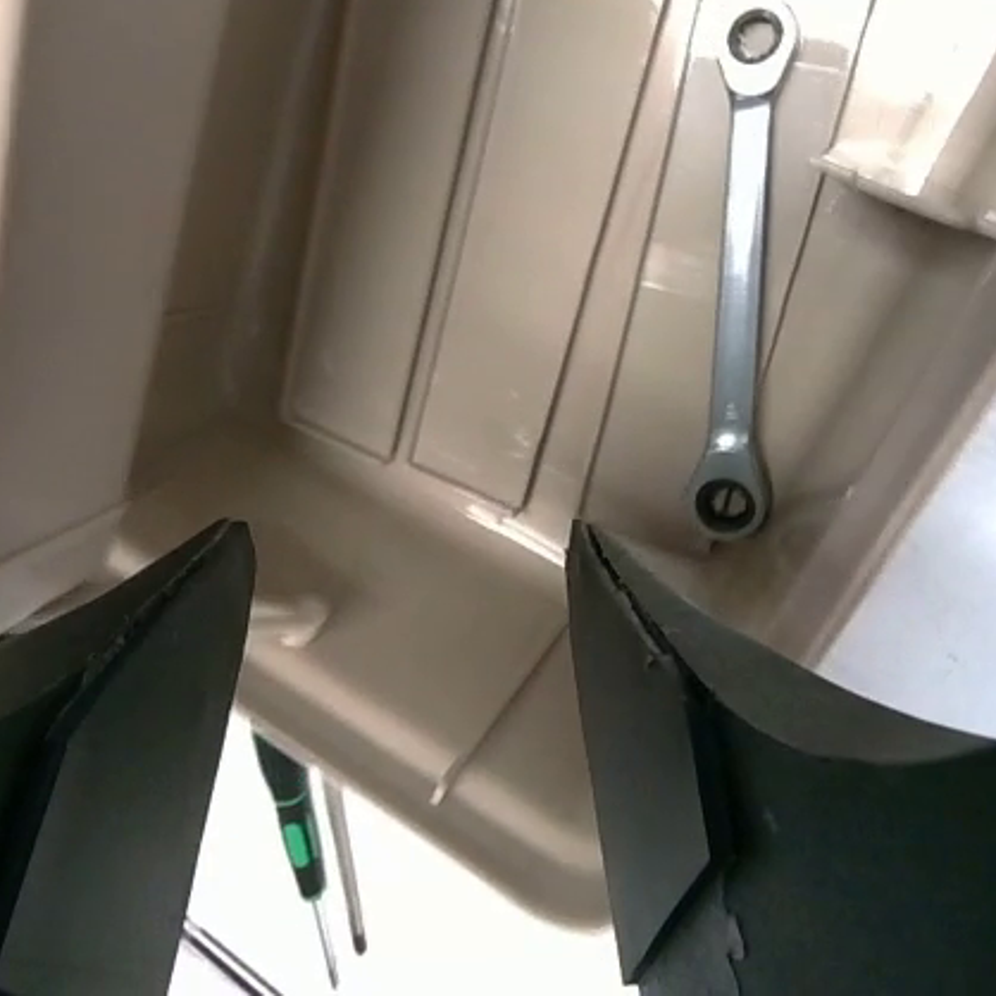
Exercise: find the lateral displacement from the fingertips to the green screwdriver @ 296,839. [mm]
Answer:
56 millimeters to the left
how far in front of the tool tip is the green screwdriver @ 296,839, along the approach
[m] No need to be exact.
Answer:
0.03 meters
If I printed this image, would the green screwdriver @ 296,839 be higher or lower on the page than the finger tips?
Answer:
lower
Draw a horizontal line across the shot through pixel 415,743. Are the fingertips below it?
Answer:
no
